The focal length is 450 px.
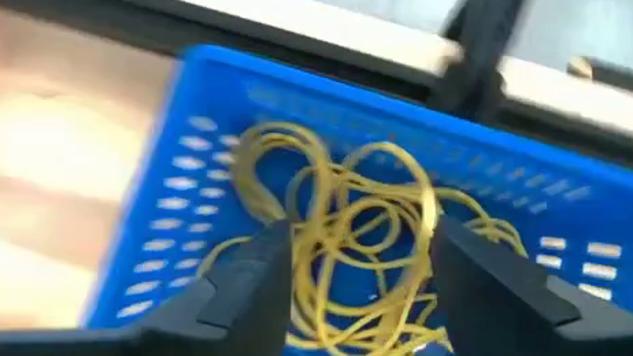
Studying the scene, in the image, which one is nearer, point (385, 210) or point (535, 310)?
point (535, 310)

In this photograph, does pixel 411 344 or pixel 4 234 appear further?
pixel 4 234

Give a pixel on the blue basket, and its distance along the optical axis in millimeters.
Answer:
(399, 255), 174 millimeters

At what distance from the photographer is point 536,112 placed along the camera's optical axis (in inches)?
6.39

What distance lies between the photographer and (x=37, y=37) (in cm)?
19.4

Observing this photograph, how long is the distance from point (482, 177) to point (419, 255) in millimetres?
37

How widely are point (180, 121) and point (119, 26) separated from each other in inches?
3.05

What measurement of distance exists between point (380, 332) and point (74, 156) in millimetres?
143

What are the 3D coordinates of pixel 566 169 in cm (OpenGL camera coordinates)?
(7.3, 0.3, -12.7)

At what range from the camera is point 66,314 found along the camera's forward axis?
7.14 inches

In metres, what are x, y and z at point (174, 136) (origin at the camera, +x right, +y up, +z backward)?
(-0.042, 0.012, -0.132)

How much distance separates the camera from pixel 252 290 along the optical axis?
0.222 feet

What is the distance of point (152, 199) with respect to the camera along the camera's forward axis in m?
0.131

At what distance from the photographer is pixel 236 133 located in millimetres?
171

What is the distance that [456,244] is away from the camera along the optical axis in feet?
0.283

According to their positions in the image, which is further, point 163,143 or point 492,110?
point 492,110

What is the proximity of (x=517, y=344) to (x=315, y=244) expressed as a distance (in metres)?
0.113

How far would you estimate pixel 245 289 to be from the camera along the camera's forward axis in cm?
6.8
